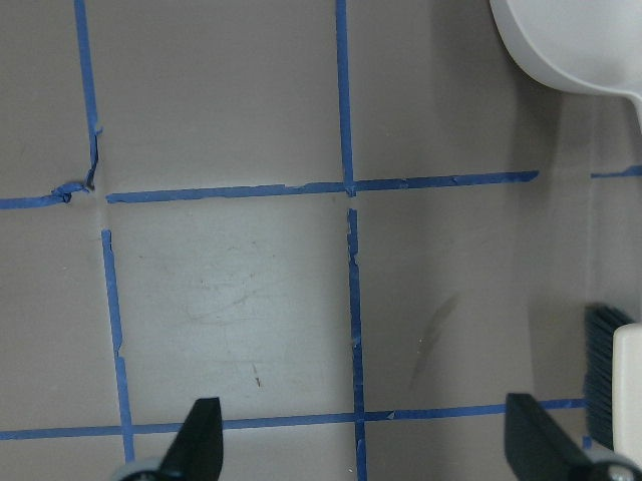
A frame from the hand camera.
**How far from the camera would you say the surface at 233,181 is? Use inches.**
18 in

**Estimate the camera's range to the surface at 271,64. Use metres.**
0.44 m

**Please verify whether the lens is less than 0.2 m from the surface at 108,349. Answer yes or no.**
no

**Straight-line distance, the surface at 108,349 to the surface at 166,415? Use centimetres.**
9 cm

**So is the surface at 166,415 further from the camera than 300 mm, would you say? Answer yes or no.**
yes

